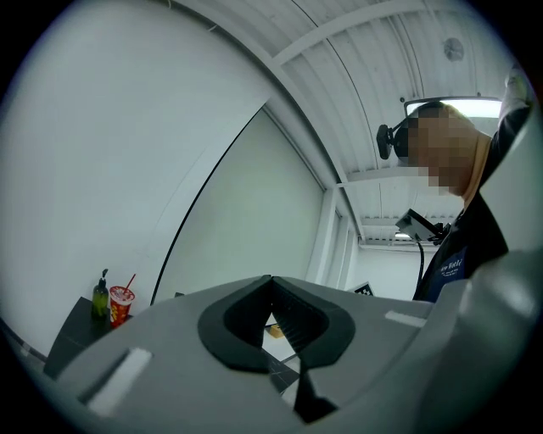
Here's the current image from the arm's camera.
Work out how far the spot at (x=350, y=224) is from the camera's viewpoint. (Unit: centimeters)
Roughly 293.8cm from the viewpoint.
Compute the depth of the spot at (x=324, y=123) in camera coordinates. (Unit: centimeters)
The spot at (x=324, y=123) sits about 132.1cm away.
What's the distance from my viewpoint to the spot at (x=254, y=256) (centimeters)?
97.1cm.
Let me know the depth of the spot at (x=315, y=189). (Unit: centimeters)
Estimated at 179.5cm.
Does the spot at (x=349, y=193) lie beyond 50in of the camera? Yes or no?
Yes.
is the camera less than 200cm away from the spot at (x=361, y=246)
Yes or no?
No.
